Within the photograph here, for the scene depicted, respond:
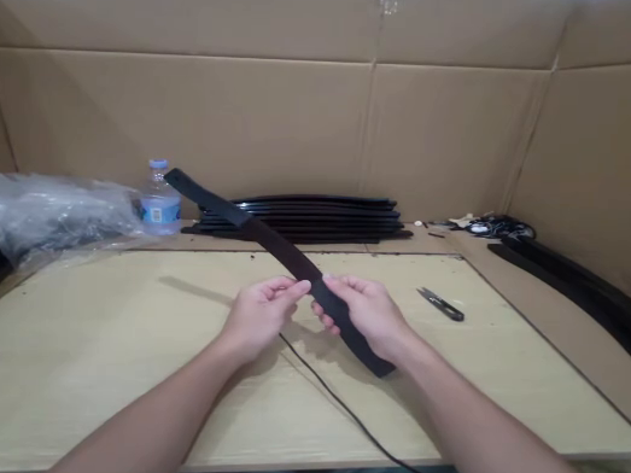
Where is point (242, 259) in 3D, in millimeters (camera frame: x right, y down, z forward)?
(-132, 51, 693)

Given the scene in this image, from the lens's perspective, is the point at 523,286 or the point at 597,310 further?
the point at 523,286

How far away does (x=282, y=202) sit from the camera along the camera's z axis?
794 mm

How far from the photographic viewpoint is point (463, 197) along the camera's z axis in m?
0.879

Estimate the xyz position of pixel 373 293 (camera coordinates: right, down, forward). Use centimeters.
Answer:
(6.2, 7.8, 41.9)

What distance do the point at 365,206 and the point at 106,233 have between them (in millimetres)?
506

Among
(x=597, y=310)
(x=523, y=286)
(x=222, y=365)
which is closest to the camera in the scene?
(x=222, y=365)

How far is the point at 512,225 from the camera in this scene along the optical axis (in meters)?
0.857

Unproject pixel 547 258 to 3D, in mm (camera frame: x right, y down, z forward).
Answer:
(426, 51, 722)

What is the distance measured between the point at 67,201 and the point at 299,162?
0.438 m

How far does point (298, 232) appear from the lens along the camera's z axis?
0.790 m

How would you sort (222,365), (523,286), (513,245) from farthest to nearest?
1. (513,245)
2. (523,286)
3. (222,365)

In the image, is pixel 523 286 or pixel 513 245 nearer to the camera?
pixel 523 286

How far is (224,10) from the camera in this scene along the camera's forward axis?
0.602 m

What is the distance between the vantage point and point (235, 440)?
35.6 cm

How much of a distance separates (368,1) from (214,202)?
0.544 meters

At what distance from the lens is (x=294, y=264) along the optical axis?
17.39 inches

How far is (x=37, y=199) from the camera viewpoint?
571mm

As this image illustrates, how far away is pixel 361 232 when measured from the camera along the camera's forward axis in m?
0.796

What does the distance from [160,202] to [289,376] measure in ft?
1.676

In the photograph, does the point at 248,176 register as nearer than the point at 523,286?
No

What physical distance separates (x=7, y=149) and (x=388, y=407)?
89.3cm

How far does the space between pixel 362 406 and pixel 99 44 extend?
2.785 feet
